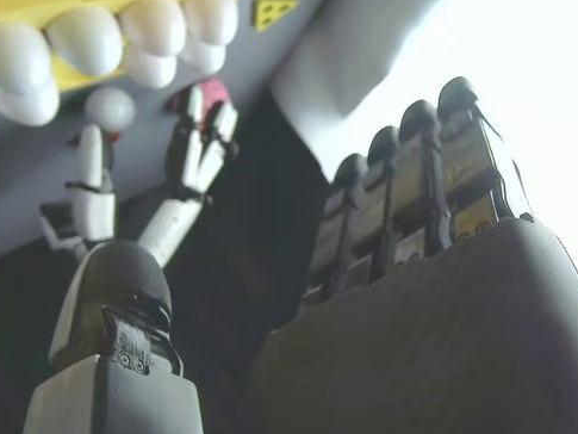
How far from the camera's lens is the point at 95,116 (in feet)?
1.237

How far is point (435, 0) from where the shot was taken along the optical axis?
13.56 inches

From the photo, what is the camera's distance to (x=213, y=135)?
1.554 ft

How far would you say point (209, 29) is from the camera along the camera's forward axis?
294 millimetres

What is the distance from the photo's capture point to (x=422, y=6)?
357mm

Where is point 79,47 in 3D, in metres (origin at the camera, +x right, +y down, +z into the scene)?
(-0.124, -0.101, 0.248)

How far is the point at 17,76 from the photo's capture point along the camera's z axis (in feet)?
0.769

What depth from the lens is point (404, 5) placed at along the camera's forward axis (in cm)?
37.2

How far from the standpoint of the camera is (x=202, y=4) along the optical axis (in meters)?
0.287

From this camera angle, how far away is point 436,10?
34.9 centimetres
